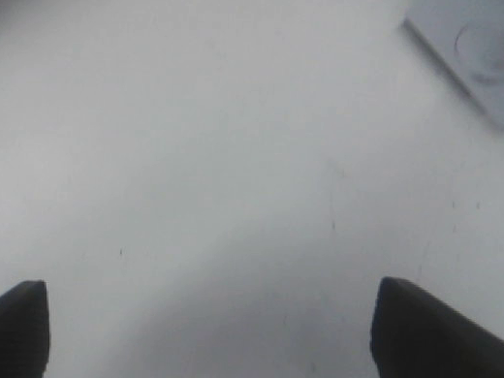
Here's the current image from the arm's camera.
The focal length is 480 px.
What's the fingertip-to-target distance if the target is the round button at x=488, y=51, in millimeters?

Something like 227 mm.

